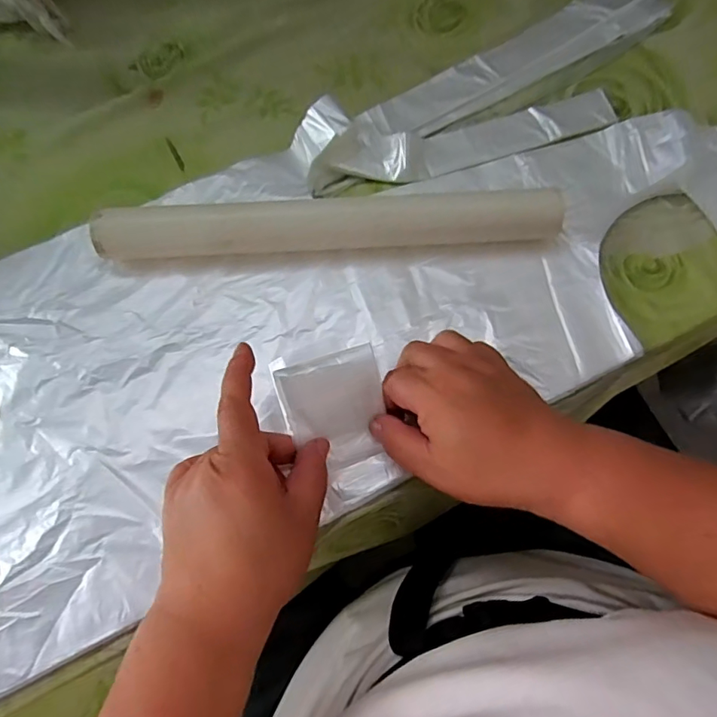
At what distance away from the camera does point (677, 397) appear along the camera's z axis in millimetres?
903

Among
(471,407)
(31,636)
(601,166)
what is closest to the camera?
(471,407)

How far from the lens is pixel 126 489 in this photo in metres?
0.34

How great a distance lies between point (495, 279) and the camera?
39.8cm

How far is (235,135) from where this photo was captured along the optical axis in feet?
1.53

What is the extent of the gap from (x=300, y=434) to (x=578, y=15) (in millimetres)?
513

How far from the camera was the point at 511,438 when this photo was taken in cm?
27.5

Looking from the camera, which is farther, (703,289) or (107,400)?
(703,289)

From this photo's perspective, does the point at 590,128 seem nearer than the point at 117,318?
No

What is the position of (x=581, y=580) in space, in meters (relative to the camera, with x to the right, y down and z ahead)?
(0.167, 0.166, 0.371)

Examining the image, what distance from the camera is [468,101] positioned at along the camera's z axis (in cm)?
47.1

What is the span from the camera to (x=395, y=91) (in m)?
0.48

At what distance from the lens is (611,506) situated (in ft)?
0.86

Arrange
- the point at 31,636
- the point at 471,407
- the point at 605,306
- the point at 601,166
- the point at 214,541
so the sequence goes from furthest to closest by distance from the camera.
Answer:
the point at 601,166 → the point at 605,306 → the point at 31,636 → the point at 471,407 → the point at 214,541

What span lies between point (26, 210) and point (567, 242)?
1.550 ft

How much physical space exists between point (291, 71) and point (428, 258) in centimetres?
25.3

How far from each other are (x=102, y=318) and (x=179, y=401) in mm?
95

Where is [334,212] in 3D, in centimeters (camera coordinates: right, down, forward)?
(-1.8, -11.1, 37.8)

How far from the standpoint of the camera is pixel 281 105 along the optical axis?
47.7 centimetres

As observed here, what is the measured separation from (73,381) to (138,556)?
0.14m

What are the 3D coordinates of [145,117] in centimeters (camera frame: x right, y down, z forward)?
(-20.2, -22.9, 47.1)

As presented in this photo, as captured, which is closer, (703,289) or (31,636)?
(31,636)

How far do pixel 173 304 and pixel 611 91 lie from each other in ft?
1.50
